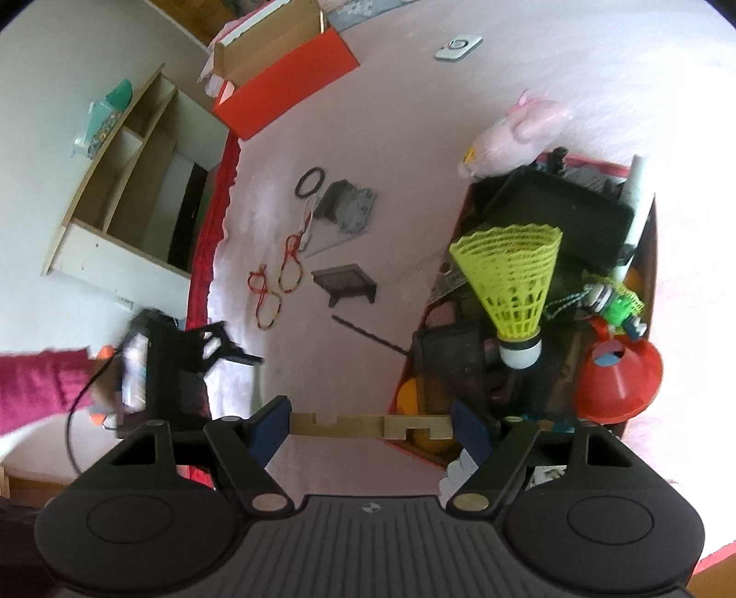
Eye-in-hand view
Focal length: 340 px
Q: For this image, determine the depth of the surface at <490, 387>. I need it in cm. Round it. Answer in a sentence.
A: The surface at <490, 387> is at a depth of 22 cm.
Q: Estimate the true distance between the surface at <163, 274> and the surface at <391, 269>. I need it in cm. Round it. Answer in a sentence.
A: A string stretched from the surface at <163, 274> to the surface at <391, 269> would measure 116 cm.
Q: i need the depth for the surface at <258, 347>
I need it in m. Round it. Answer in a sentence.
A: Measured from the camera, the surface at <258, 347> is 0.50 m away.
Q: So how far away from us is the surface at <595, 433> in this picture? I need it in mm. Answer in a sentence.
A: From the viewpoint of this photo, the surface at <595, 433> is 75 mm away.
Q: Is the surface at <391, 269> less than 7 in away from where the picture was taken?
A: no
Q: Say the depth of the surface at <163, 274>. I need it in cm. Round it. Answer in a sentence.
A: Relative to the camera, the surface at <163, 274> sits at a depth of 120 cm.
